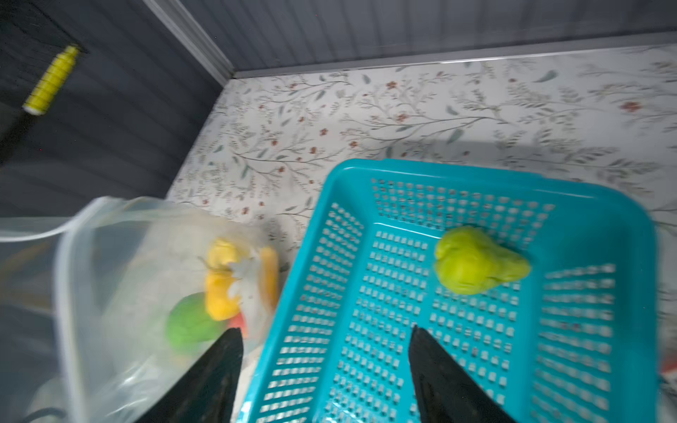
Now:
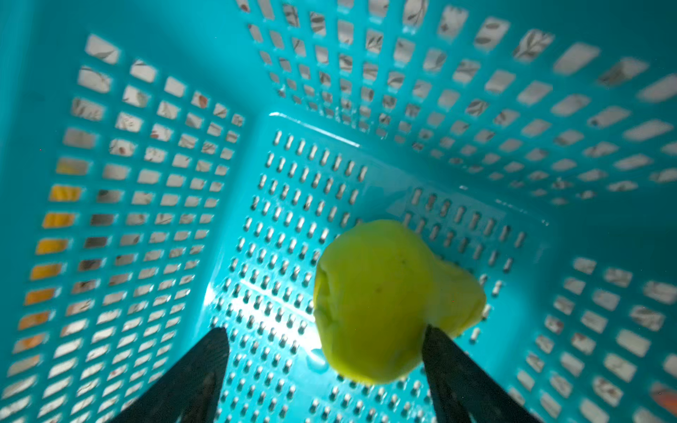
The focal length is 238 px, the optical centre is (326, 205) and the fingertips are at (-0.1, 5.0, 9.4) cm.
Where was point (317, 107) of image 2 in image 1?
[398, 218]
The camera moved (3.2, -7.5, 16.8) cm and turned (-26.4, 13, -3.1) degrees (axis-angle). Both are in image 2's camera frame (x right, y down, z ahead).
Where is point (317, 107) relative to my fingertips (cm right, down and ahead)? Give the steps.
In image 1: (398, 218)
Lens distortion: small
With the camera's turn undone = (398, 218) rotated by (26.4, -13, 3.1) degrees = (347, 107)
Shift in x = 347 - 317 = 30 px
Pixels from centre = 347 - 326 = 21 px
Depth = (focal length * move right - pixels from centre * move ahead) / shift = (238 * 3.2 - 21 * 16.8) / 30 = (761.6 - 352.8) / 30 = 408.8 / 30 = 13.6 cm
Right of the camera ~ -0.5 cm
Down from the camera ~ -5.2 cm
From the fingertips = (right, down, depth) - fingertips = (-0.5, -5.2, 13.6) - (-0.1, 5.0, 9.4) = (-0.4, -10.2, 4.2) cm
Is that point where the fingertips would close? no
